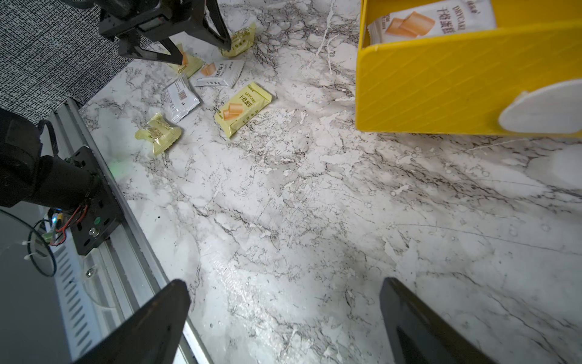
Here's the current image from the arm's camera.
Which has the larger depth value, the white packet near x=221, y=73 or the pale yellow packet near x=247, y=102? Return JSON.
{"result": "white packet"}
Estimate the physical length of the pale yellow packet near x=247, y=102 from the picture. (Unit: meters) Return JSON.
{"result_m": 0.082}
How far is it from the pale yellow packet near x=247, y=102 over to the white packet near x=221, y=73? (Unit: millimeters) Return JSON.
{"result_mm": 120}
